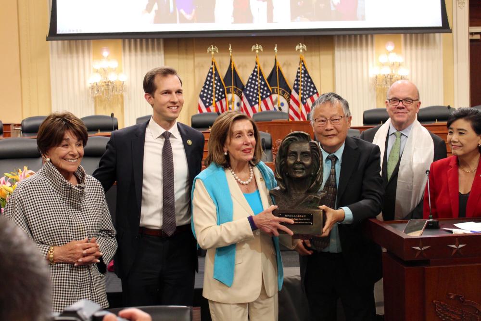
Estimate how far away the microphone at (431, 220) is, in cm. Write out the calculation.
Opposite edges: (429, 170), (429, 229)
True span across the view ~ 23.7 cm
Apparent span = 229 - 170 = 59 px
Focal length ~ 470 px
Depth = focal length * true span / apparent span = 470 * 23.7 / 59 = 188.8 cm
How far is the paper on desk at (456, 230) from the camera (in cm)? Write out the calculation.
Opposite edges: (445, 230), (474, 232)
True span across the view ~ 11.2 cm
Apparent span = sqrt((474 - 445)**2 + (232 - 230)**2) = 29 px
Depth = focal length * true span / apparent span = 470 * 11.2 / 29 = 181.5 cm
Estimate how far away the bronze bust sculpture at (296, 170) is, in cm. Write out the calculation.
Opposite edges: (296, 131), (296, 209)
True span across the view ~ 31.8 cm
Apparent span = 209 - 131 = 78 px
Depth = focal length * true span / apparent span = 470 * 31.8 / 78 = 191.6 cm
